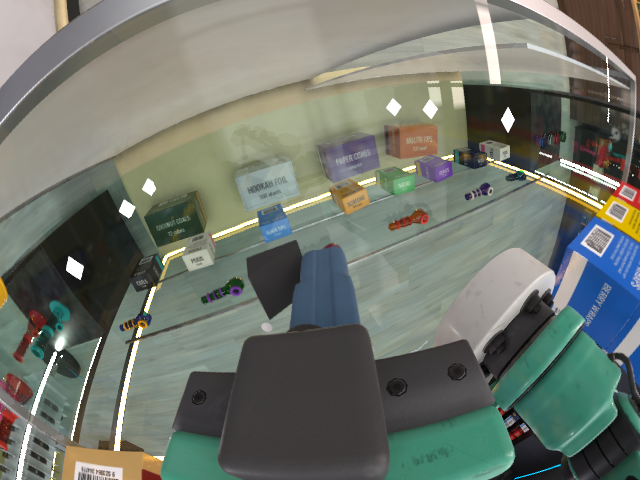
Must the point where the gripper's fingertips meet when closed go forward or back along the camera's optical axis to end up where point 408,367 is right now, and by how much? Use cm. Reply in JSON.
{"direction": "back", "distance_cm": 7.6}

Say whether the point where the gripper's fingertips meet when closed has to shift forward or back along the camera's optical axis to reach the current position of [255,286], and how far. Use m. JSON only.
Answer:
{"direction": "back", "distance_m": 0.018}

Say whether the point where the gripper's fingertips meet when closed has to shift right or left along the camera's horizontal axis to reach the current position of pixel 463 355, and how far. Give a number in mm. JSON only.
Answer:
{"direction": "right", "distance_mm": 31}

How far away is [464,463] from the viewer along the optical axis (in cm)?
2.8

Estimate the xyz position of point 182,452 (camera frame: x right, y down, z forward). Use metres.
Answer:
(-0.031, 0.048, 0.038)

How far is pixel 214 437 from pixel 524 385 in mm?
206

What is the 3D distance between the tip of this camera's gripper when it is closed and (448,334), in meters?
0.146

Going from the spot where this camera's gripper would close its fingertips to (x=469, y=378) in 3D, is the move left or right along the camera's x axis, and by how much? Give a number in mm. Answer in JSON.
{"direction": "right", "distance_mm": 31}

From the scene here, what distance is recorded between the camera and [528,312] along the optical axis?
15.8cm

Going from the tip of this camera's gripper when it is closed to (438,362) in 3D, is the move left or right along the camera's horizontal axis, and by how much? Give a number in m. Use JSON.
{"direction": "right", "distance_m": 0.025}

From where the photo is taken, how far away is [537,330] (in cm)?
14.8

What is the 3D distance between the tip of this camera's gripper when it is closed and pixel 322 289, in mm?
32

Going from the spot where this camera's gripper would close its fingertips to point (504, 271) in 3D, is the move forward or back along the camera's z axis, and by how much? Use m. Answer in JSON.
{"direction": "forward", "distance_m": 0.045}

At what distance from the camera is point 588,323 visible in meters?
0.234

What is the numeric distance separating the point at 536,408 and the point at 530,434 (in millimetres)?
7690

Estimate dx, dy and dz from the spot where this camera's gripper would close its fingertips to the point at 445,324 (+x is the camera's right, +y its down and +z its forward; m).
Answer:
(0.108, 0.063, 0.070)

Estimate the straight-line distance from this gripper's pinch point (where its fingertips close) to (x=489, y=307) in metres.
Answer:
0.141

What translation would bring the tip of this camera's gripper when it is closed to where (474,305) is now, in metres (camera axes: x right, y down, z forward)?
(0.122, 0.041, 0.049)

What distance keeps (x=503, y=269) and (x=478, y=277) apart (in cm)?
2.4

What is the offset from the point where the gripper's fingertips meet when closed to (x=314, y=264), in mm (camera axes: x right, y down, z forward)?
(-5, -1, -16)
